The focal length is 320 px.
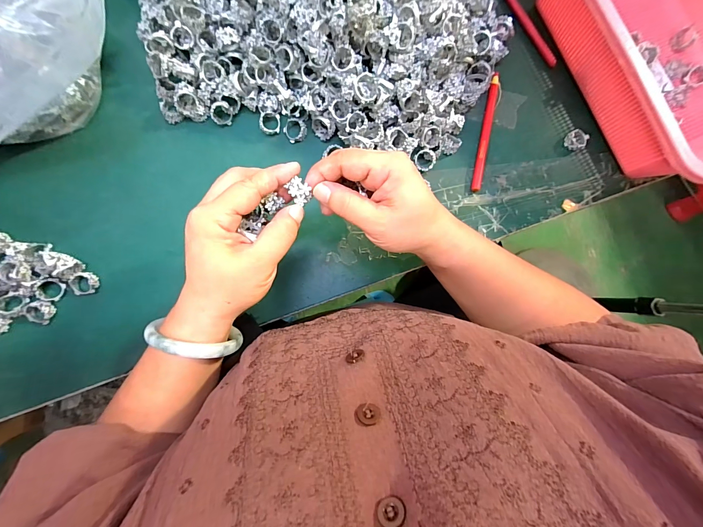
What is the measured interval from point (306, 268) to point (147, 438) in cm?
18.9

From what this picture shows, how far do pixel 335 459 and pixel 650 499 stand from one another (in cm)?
13.4

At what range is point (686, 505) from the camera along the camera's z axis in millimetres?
128

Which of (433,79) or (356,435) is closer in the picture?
(356,435)

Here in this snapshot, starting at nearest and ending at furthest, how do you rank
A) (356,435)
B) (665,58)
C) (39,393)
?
1. (356,435)
2. (39,393)
3. (665,58)

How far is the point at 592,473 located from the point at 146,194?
407 millimetres

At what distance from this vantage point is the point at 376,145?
321 millimetres

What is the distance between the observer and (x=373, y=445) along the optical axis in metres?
0.167

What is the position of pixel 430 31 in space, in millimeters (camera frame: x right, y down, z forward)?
(77, -227, 312)

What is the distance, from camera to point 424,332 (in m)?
0.215

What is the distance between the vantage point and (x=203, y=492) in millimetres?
151

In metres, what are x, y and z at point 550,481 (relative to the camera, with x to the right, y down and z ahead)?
(0.087, 0.095, 0.139)

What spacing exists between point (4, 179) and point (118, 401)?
0.865 ft

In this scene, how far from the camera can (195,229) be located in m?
0.206

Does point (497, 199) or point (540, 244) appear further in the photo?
point (540, 244)

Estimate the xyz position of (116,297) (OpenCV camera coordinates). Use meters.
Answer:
(-0.232, 0.033, 0.315)

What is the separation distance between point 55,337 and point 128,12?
1.147ft

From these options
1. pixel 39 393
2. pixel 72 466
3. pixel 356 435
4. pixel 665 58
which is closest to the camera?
pixel 356 435

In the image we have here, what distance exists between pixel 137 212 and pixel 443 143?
331 mm

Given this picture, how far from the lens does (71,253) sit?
31.7 cm

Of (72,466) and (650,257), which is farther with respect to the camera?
(650,257)

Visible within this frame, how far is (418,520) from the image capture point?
136 millimetres

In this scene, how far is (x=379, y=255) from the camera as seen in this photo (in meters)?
0.339
